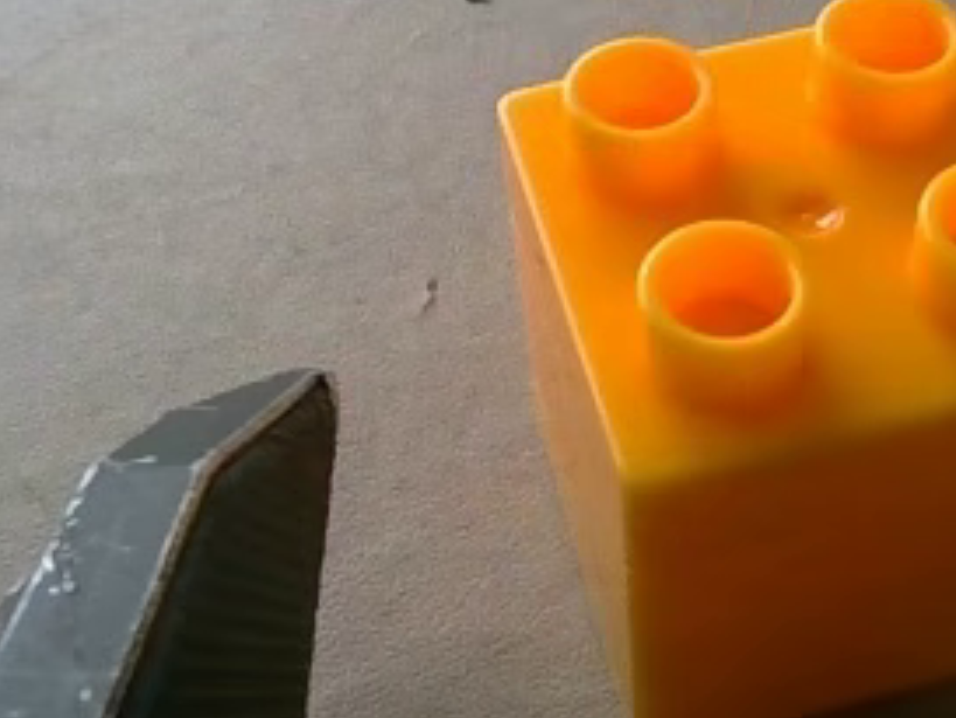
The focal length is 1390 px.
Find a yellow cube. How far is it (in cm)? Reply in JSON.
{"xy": [852, 351], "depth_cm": 7.5}
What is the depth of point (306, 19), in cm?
16.0
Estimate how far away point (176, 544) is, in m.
0.071
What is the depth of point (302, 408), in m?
0.094
